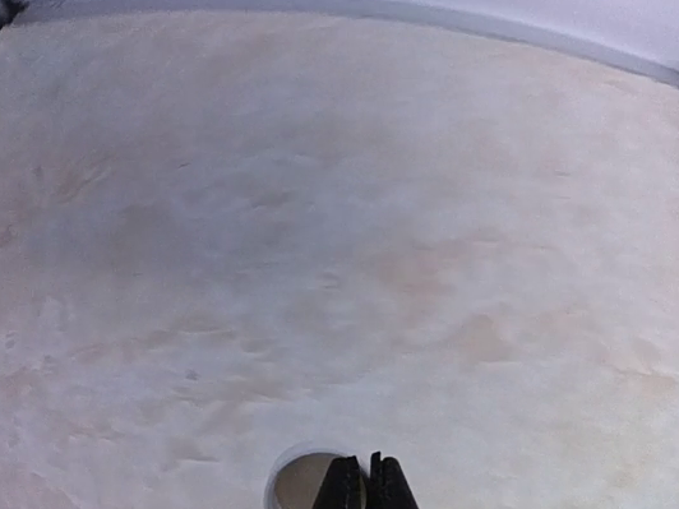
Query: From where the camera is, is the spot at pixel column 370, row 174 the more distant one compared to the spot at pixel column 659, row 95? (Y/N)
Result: N
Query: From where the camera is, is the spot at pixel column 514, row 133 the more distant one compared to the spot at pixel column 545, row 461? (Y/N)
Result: Y
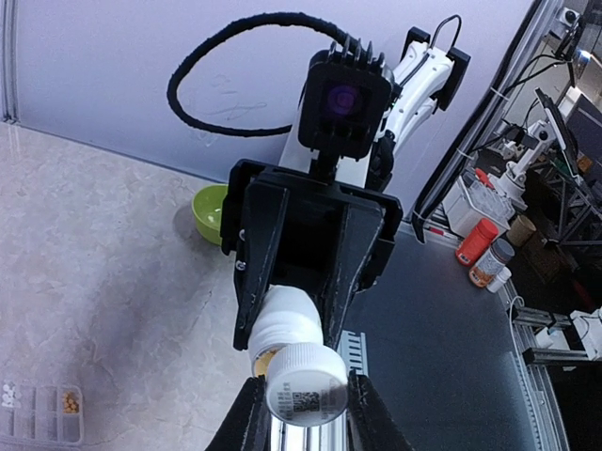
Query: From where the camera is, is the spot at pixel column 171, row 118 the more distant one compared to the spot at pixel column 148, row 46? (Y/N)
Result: Y
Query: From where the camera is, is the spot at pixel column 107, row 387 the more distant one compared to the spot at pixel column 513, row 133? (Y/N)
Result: N
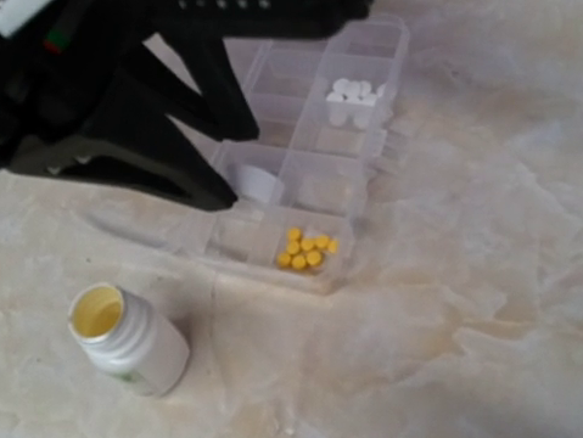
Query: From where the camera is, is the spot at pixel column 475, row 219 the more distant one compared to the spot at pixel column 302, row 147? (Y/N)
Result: N
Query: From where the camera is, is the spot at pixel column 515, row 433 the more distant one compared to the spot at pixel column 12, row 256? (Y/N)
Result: N
